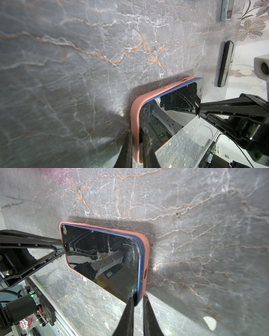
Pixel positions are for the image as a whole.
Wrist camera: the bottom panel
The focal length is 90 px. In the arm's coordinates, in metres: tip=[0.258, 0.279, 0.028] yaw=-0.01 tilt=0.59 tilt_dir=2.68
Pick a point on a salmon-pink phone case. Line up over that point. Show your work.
Salmon-pink phone case: at (146, 251)
Going straight down, the gripper lands at: (137, 301)
Error right in the picture ≈ 0.006 m
Error up in the picture ≈ 0.048 m
Picture right, in the arm's axes = (cos(yaw), sin(yaw)) = (cos(-0.01), sin(-0.01)) = (1.000, -0.010)
Picture up, in the arm's axes = (-sin(yaw), cos(yaw)) = (0.010, 1.000)
Move = error right * picture right + error up * picture up = 0.006 * (1.000, -0.010) + 0.048 * (0.010, 1.000) = (0.006, 0.048) m
Goal = tip + move = (0.258, 0.279) + (0.006, 0.048) = (0.264, 0.327) m
Length of the move = sqrt(0.006^2 + 0.048^2) = 0.048 m
Lined up before the move (within 0.02 m)? 0.048 >= 0.02, so no
